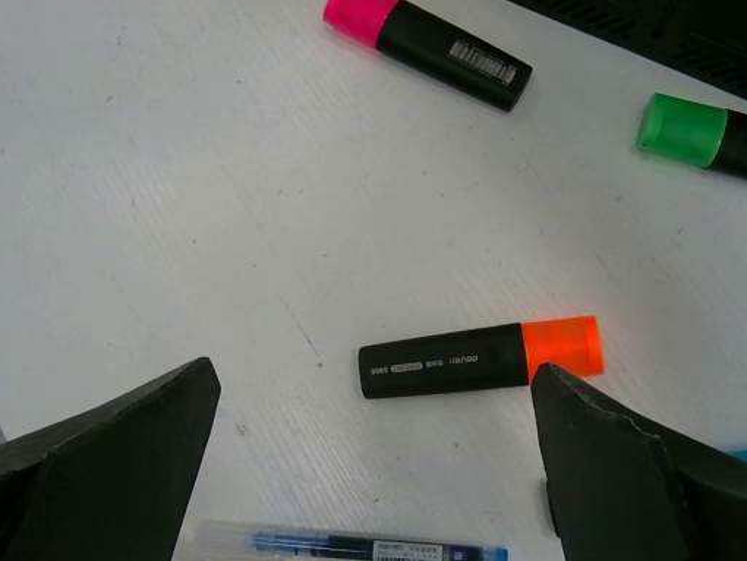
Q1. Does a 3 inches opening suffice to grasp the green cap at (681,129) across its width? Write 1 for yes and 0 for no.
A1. 1

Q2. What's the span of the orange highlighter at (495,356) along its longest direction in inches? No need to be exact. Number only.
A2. 4

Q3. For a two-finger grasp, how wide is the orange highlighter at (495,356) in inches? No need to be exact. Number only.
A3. 1

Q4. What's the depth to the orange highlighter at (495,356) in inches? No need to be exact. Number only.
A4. 10

